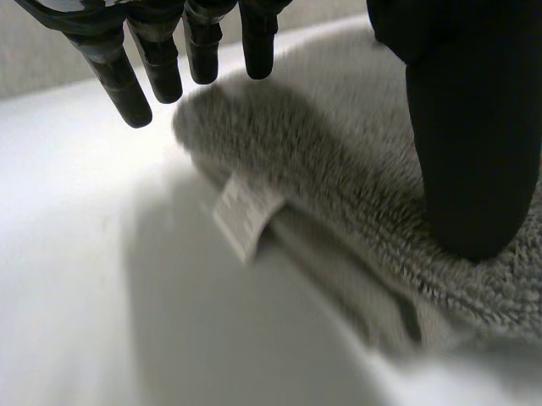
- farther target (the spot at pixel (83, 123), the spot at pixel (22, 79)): The spot at pixel (22, 79)
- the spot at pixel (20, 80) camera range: 0.560 meters
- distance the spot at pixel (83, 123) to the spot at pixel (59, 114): 0.071 meters
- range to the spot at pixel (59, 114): 0.467 meters
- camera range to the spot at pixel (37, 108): 0.499 meters
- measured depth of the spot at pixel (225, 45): 0.649 meters
